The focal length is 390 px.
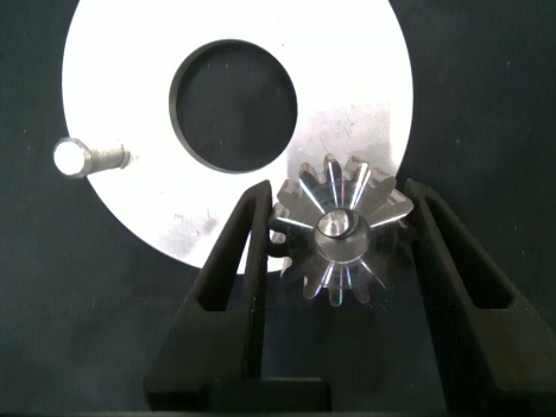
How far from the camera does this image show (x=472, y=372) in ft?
0.229

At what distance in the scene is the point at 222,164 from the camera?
161mm

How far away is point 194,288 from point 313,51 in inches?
3.84

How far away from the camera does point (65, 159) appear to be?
0.436 feet

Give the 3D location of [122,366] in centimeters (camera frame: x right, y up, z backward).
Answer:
(-7.6, -7.8, -19.4)

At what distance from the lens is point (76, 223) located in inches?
7.00

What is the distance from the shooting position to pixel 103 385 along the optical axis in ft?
0.649

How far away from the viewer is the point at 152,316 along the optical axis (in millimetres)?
184

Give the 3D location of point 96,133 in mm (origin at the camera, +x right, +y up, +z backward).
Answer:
(-72, 30, -157)

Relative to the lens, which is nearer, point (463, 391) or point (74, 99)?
point (463, 391)

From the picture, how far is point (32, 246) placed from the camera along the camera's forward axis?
0.603 feet

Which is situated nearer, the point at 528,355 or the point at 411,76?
the point at 528,355

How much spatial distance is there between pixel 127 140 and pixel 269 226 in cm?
8.3

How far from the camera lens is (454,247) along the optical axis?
0.308ft

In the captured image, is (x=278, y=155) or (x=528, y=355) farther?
(x=278, y=155)

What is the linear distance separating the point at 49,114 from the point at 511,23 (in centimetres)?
18.5

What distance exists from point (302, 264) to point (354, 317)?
7.5 cm

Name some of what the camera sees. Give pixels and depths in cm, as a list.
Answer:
- disc (130, 68): 15.0 cm
- planetary gear (337, 234): 10.1 cm
- bare pin (73, 156): 13.2 cm
